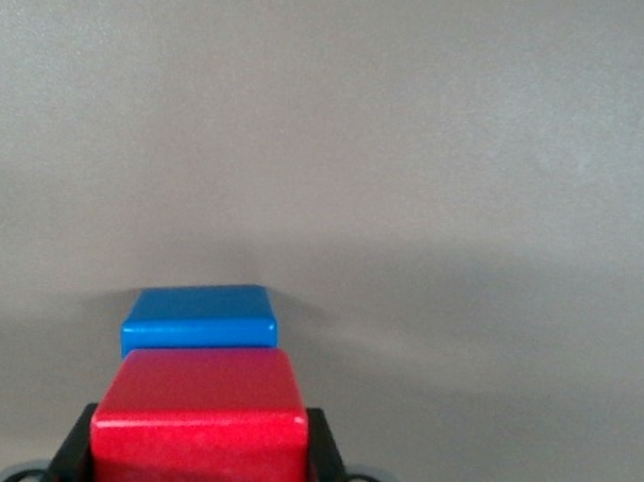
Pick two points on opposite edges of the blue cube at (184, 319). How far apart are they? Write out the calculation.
Actual size ≈ 4.9 cm
Edges: (122, 323), (274, 314)
Apparent size = √((274 − 122)² + (323 − 314)²) = 152 px
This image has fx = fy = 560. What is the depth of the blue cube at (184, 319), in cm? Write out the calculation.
Depth = focal length × actual size / apparent size = 560 × 4.9 / 152 = 18.1 cm
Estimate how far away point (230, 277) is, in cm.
21.9
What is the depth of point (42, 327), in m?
0.217
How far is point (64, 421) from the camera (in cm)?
22.3
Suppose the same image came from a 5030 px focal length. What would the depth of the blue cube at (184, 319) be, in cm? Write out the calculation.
Depth = focal length × actual size / apparent size = 5030 × 4.9 / 152 = 162.2 cm
